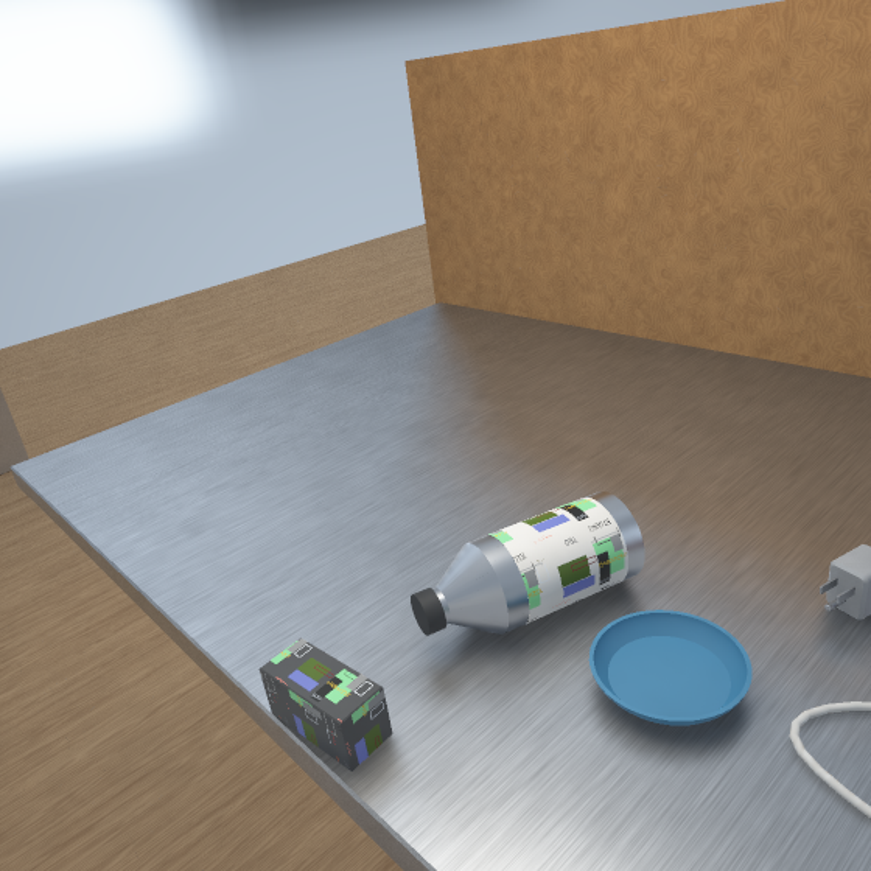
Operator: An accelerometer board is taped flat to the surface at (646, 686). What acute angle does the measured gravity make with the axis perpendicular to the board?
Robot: 0°
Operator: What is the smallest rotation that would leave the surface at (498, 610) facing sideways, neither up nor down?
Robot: 5°
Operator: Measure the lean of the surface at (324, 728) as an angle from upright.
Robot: 0°
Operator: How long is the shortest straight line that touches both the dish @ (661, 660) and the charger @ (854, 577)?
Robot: 7 centimetres
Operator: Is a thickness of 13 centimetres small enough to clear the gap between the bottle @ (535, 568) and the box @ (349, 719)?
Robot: No
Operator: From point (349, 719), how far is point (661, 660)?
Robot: 21 centimetres
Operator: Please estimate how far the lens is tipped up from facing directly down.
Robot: 64°
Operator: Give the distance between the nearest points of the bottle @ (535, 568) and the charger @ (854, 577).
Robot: 12 centimetres
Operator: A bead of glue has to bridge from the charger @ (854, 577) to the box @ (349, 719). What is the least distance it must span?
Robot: 30 centimetres
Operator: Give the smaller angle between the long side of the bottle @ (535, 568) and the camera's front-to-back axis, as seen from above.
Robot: 67°
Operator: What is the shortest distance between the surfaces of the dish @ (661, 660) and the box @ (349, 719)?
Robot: 13 centimetres
